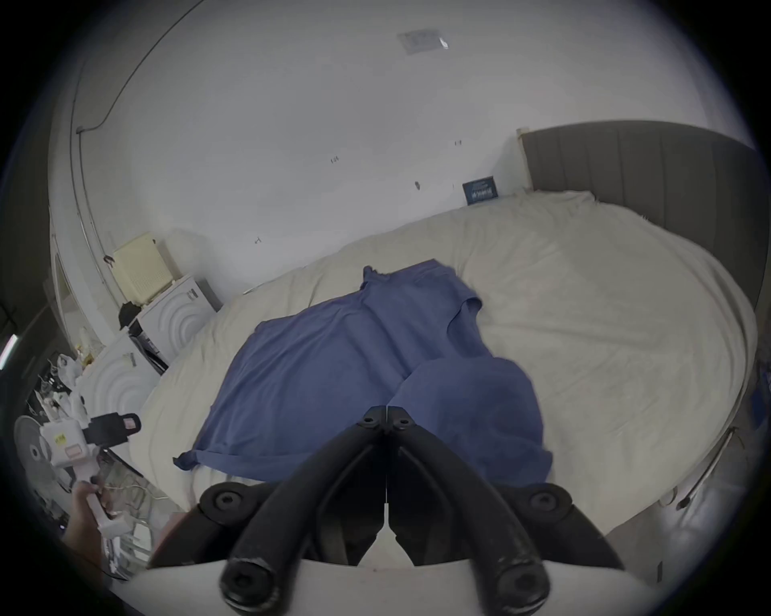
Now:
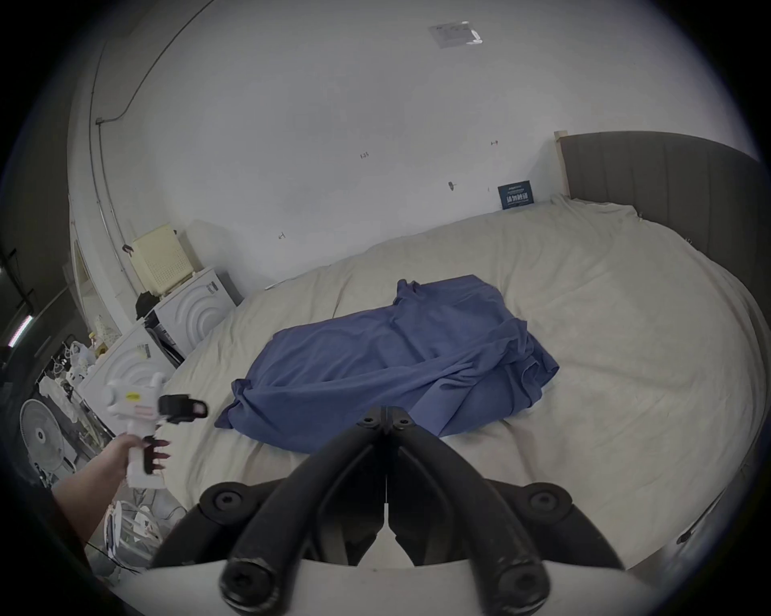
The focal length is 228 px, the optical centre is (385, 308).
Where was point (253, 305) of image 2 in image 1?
[232, 309]
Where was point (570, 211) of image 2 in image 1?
[530, 202]
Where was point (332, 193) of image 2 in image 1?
[305, 197]
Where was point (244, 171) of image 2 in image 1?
[220, 179]
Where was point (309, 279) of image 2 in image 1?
[286, 280]
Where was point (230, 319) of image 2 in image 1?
[211, 323]
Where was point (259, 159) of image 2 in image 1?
[235, 167]
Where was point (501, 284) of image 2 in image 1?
[458, 267]
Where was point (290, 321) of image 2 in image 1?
[268, 318]
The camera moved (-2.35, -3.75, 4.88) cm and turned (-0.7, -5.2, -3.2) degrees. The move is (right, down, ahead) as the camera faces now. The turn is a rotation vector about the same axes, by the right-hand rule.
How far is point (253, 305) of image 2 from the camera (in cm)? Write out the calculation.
Match in image 1: (232, 309)
Lens distortion: too large to triangulate
Depth: about 109.9 cm
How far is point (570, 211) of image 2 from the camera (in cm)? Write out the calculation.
Match in image 1: (530, 202)
Lens distortion: too large to triangulate
Depth: about 59.3 cm
